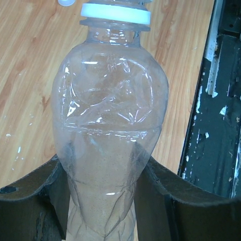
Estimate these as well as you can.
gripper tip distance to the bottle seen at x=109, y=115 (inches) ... 2.1
